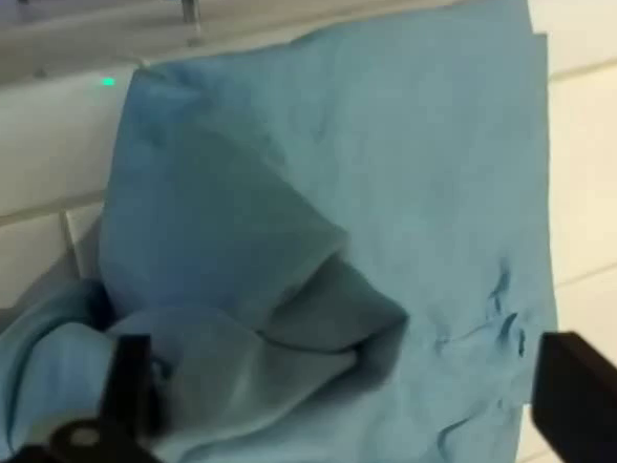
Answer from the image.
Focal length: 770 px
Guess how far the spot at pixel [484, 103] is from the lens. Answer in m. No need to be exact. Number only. 0.34
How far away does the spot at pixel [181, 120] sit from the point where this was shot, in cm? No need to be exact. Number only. 27
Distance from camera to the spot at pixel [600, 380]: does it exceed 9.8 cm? Yes.
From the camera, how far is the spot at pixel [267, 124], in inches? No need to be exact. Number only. 11
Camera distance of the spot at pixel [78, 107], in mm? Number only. 274
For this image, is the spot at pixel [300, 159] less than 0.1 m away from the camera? No.
